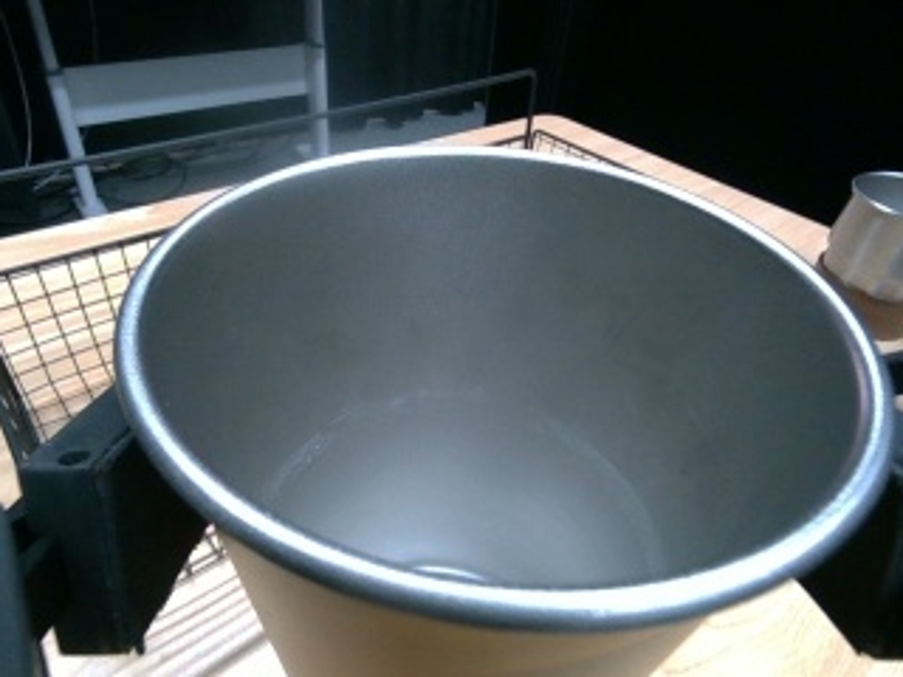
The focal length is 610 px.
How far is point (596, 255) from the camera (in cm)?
9.3
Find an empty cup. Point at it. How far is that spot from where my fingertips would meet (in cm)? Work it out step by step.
Where the fingertips would meet: at (462, 373), depth ≈ 11.2 cm
Empty cup: at (486, 424), depth ≈ 12.3 cm
Ahead = object depth - fingertip depth = 12.3 - 11.2 = 1.1 cm
Right of the fingertips ≈ 0.6 cm
Down from the fingertips ≈ 1.1 cm
Straight-line distance = sqrt(ahead^2 + right^2 + down^2) = sqrt(1.1^2 + 0.6^2 + 1.1^2) = 1.7 cm
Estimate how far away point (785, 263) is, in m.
0.072
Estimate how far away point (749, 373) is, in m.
0.076
